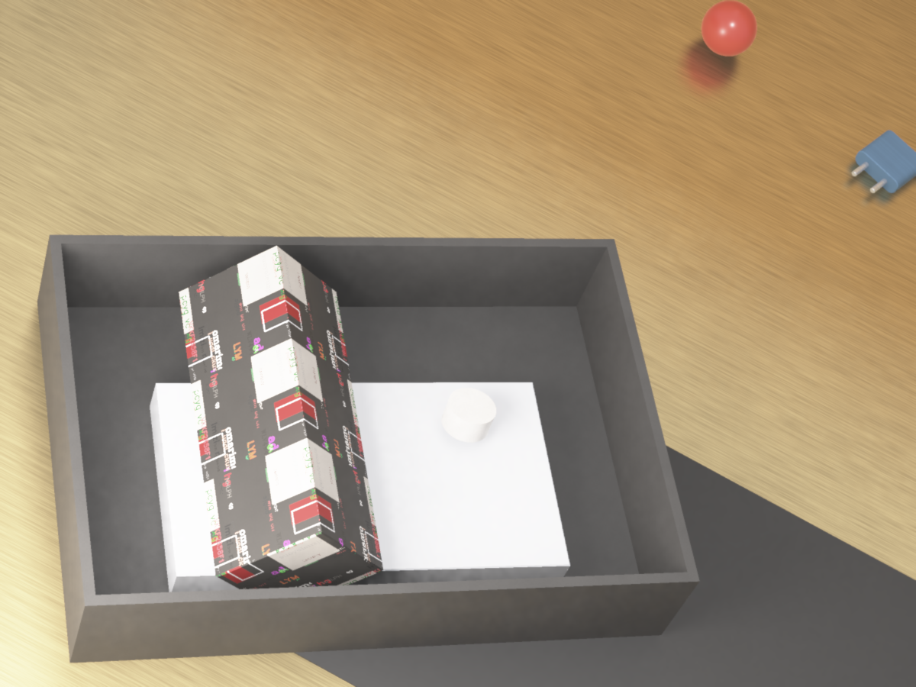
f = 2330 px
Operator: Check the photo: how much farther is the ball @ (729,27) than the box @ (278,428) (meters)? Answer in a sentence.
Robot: Seen from the camera, the ball @ (729,27) lies further off than the box @ (278,428) by about 0.37 m.
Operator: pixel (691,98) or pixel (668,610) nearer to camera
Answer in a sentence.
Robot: The nearer to the camera, of pixel (691,98) and pixel (668,610), is pixel (668,610).
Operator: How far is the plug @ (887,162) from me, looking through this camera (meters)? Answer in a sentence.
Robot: The distance between the lens and the plug @ (887,162) is 1.77 m.
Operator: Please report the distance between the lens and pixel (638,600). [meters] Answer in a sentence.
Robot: From the viewpoint of this photo, pixel (638,600) is 1.45 m away.
